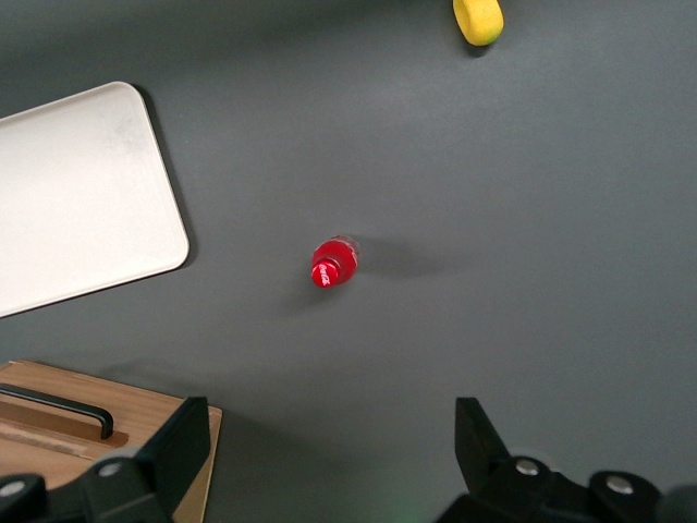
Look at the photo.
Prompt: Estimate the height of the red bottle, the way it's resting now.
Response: around 18.7 centimeters

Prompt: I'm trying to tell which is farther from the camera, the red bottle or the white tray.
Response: the white tray

